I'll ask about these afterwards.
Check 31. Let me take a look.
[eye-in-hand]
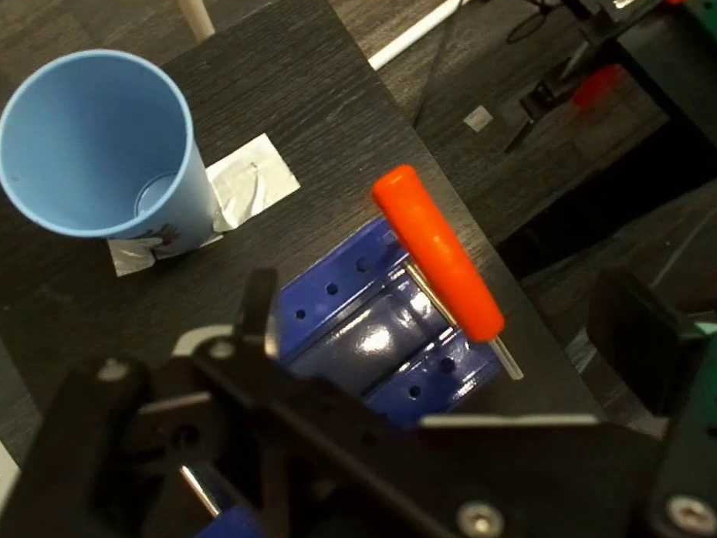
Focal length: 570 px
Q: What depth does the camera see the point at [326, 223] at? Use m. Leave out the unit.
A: 0.383
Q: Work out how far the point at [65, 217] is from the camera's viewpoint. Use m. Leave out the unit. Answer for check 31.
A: 0.275
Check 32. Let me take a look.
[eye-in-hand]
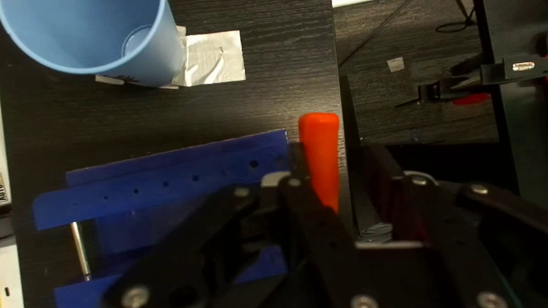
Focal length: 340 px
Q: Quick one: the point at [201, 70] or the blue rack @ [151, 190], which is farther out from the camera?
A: point at [201, 70]
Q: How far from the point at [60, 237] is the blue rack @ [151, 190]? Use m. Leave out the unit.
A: 0.140
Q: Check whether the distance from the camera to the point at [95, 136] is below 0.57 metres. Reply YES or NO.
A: YES
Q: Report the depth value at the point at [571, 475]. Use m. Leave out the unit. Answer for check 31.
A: 0.081
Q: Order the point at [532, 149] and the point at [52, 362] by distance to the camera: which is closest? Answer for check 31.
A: point at [52, 362]
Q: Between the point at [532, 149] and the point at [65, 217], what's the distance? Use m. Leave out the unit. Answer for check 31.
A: 1.238
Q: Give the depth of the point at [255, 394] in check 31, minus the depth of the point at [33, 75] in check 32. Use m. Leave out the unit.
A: -0.225
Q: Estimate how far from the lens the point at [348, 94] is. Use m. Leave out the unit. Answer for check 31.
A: 0.406
